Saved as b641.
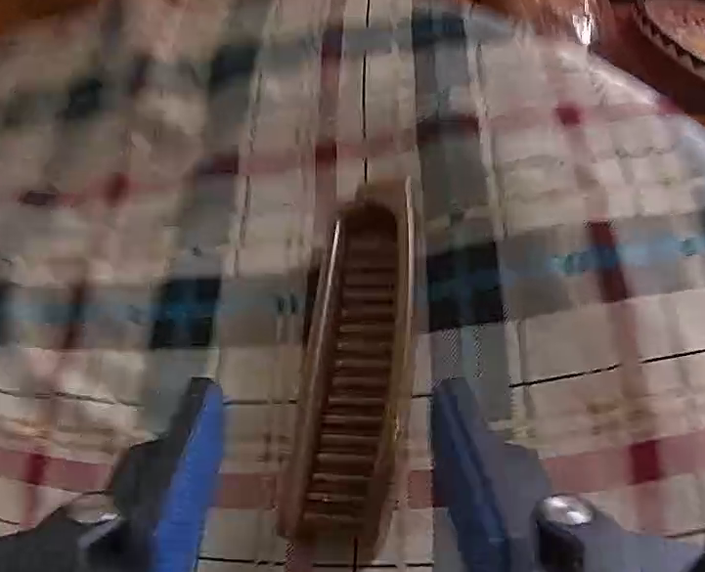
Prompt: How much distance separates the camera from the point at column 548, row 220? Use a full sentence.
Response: In this image, the depth of the point at column 548, row 220 is roughly 15.7 centimetres.

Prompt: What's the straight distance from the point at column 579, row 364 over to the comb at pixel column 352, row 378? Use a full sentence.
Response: Measured in 3D, the distance from the point at column 579, row 364 to the comb at pixel column 352, row 378 is 5.4 centimetres.

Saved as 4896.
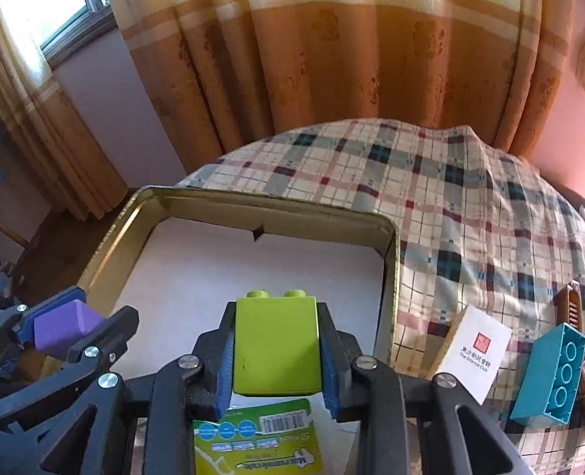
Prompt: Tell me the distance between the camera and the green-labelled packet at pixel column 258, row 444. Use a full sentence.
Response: Relative to the camera, the green-labelled packet at pixel column 258, row 444 sits at a depth of 10.2 centimetres.

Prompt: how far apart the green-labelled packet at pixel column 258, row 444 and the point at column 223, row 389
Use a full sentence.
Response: In the real scene, the green-labelled packet at pixel column 258, row 444 and the point at column 223, row 389 are separated by 6.1 centimetres, point to point.

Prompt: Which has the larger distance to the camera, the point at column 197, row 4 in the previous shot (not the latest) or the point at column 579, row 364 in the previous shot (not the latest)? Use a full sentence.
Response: Between the point at column 197, row 4 in the previous shot (not the latest) and the point at column 579, row 364 in the previous shot (not the latest), the object deeper in the scene is the point at column 197, row 4 in the previous shot (not the latest).

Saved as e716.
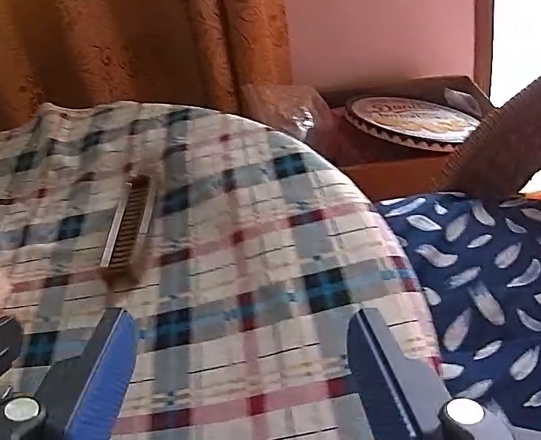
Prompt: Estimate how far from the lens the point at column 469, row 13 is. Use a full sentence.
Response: Measured from the camera, the point at column 469, row 13 is 87.3 centimetres away.

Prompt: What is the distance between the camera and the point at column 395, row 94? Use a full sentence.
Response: The picture puts the point at column 395, row 94 at a depth of 84.9 centimetres.

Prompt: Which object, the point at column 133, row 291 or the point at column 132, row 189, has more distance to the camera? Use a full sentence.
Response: Out of the point at column 133, row 291 and the point at column 132, row 189, the one further from the camera is the point at column 132, row 189.

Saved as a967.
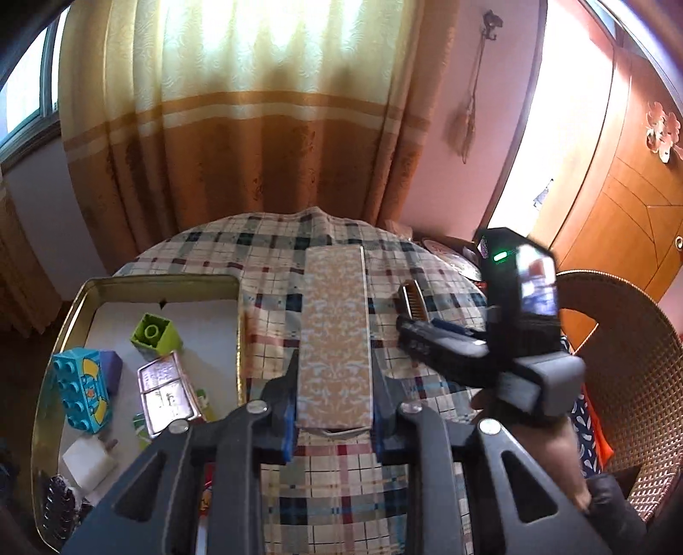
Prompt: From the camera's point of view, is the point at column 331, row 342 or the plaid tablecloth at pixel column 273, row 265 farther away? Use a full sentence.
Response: Checking the plaid tablecloth at pixel column 273, row 265 against the point at column 331, row 342, the farther from the camera turns out to be the plaid tablecloth at pixel column 273, row 265.

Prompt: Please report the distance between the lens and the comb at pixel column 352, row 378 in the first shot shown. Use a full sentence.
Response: The comb at pixel column 352, row 378 in the first shot shown has a depth from the camera of 13.8 centimetres.

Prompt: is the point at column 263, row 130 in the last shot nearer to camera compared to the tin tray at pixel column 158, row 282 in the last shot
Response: No

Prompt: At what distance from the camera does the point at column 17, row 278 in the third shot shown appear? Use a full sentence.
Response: The z-distance from the camera to the point at column 17, row 278 in the third shot shown is 28.3 centimetres.

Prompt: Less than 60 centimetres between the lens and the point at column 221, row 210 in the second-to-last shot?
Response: Yes

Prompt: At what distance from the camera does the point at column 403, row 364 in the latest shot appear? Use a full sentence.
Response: The distance from the camera to the point at column 403, row 364 in the latest shot is 25.0 centimetres.

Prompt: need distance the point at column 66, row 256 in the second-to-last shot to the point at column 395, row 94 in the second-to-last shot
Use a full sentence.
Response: Going straight from the point at column 66, row 256 in the second-to-last shot to the point at column 395, row 94 in the second-to-last shot covers 72.1 centimetres.

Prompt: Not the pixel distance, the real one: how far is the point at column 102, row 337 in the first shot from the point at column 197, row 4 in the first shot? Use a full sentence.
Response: The straight-line distance between the point at column 102, row 337 in the first shot and the point at column 197, row 4 in the first shot is 16.4 centimetres.

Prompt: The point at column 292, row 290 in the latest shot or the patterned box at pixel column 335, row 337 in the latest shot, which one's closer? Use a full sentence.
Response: Measured from the camera, the closer of the patterned box at pixel column 335, row 337 in the latest shot and the point at column 292, row 290 in the latest shot is the patterned box at pixel column 335, row 337 in the latest shot.

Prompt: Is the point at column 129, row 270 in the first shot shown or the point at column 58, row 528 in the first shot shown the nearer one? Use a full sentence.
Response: Checking the point at column 129, row 270 in the first shot shown against the point at column 58, row 528 in the first shot shown, the one with less depth is the point at column 58, row 528 in the first shot shown.

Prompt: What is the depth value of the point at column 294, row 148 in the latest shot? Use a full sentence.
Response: The camera sees the point at column 294, row 148 in the latest shot at a depth of 52.5 centimetres.

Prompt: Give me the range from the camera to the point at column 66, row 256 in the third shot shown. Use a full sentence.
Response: Looking through the camera, the point at column 66, row 256 in the third shot shown is about 29.2 centimetres away.

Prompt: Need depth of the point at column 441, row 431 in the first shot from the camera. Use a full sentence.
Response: The camera's distance to the point at column 441, row 431 in the first shot comes out to 10.7 centimetres.

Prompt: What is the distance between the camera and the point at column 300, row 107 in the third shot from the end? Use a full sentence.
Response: The depth at the point at column 300, row 107 in the third shot from the end is 54.4 centimetres.

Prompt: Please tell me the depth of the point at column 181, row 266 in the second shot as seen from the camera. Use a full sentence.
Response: From the lens, the point at column 181, row 266 in the second shot is about 19.4 centimetres away.

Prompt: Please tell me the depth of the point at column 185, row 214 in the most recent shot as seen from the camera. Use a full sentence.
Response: Measured from the camera, the point at column 185, row 214 in the most recent shot is 56.2 centimetres away.

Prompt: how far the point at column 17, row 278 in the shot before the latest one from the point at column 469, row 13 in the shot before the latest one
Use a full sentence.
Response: The direct distance between the point at column 17, row 278 in the shot before the latest one and the point at column 469, row 13 in the shot before the latest one works out to 96.9 centimetres.

